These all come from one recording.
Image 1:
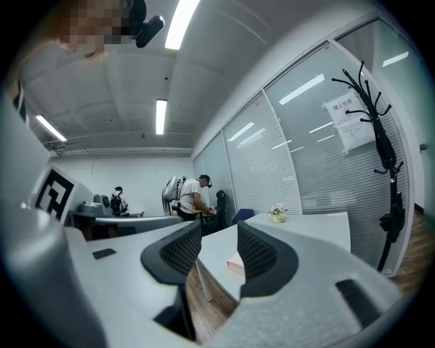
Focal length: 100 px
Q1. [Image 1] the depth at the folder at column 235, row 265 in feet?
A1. Roughly 1 foot

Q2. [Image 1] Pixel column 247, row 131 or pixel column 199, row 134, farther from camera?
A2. Pixel column 199, row 134

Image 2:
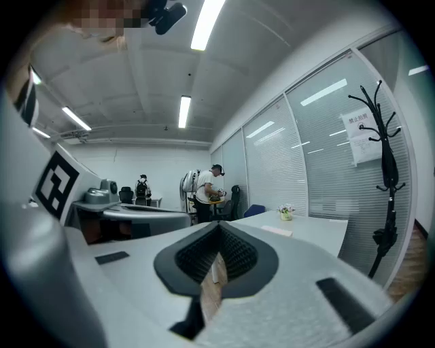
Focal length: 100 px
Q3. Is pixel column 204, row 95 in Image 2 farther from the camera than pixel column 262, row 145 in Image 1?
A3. Yes

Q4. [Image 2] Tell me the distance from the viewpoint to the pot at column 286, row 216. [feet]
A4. Roughly 3 feet

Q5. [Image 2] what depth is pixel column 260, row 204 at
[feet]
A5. Roughly 5 feet

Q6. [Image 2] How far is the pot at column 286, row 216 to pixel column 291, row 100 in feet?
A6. Roughly 5 feet

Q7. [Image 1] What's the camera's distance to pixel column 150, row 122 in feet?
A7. Roughly 10 feet

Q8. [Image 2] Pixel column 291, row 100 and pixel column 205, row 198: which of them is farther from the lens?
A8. Pixel column 205, row 198

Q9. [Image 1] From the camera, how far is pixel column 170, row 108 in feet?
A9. Roughly 9 feet

